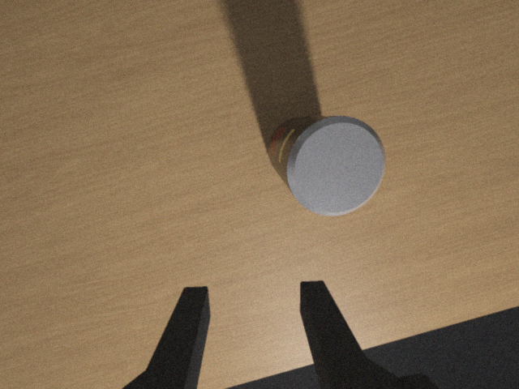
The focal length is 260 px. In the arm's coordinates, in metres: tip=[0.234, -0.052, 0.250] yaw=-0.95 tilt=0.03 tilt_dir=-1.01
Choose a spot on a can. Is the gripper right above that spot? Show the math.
Can: pixel (328, 162)
Spot straight below the gripper: (244, 187)
Error right in the picture ≈ 0.052 m
Error up in the picture ≈ 0.044 m
Picture right, in the arm's axes = (cos(yaw), sin(yaw)) = (cos(-0.95), sin(-0.95)) = (0.582, -0.813)
Picture up, in the arm's axes = (-sin(yaw), cos(yaw)) = (0.813, 0.582)
Move = error right × picture right + error up × picture up = 0.052 × (0.582, -0.813) + 0.044 × (0.813, 0.582) = (0.066, -0.017) m
Target = tip + move = (0.234, -0.052) + (0.066, -0.017) = (0.300, -0.069) m
Length of the move = √(0.066² + (-0.017)²) = 0.068 m
Lined up (within 0.02 m)? 0.068 ≥ 0.02, so no
